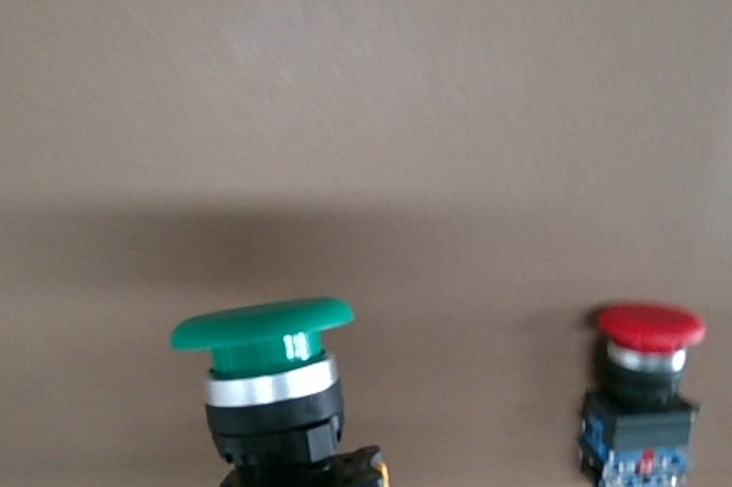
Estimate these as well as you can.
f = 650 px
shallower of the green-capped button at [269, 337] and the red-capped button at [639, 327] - The green-capped button.
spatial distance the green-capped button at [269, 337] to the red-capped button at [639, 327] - 17.6cm.
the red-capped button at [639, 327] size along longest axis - 3.9cm.
